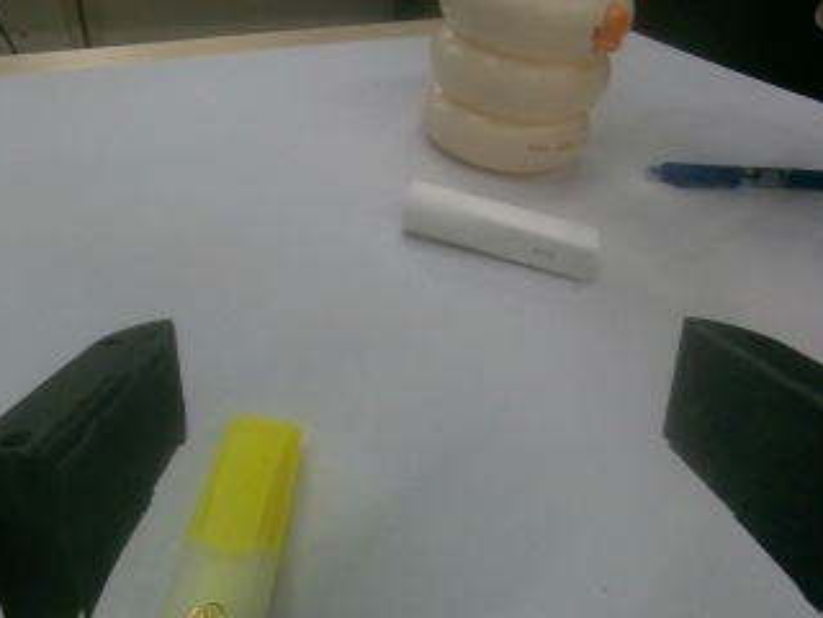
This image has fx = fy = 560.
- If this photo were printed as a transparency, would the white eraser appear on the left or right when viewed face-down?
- Left
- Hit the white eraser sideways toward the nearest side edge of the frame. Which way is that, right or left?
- Right
